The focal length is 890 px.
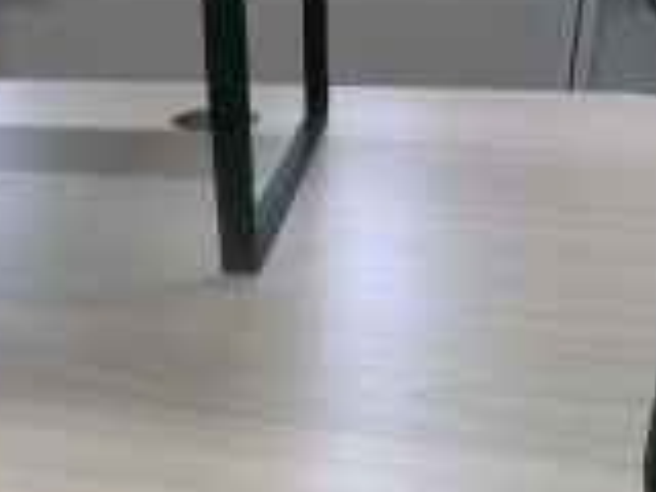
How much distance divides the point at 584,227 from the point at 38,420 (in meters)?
0.265

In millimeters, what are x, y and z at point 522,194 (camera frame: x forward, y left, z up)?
(468, -96, 26)

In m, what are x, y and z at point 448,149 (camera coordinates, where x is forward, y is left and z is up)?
(0.535, -0.068, 0.056)

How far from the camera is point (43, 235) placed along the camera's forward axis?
1.369 feet

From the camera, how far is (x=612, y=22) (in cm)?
152.0

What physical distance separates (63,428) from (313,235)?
0.176m

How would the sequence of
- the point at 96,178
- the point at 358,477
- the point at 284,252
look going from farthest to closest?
the point at 96,178
the point at 284,252
the point at 358,477

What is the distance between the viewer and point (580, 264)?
0.390 m

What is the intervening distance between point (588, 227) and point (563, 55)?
3.898ft

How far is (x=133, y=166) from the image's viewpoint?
0.512m

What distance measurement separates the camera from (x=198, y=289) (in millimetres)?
366

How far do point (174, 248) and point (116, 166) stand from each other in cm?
12.9

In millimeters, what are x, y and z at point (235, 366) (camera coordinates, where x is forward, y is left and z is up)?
(310, 33, -42)

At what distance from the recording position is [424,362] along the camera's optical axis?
315mm

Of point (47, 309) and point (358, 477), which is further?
point (47, 309)

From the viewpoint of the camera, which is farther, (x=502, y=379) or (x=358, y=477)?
(x=502, y=379)

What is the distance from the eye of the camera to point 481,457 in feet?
0.876

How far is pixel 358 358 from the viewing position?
316 mm

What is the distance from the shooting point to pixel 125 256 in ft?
1.294

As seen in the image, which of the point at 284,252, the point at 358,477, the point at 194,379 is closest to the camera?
the point at 358,477

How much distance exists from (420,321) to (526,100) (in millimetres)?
335

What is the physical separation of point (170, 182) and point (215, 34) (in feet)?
0.545
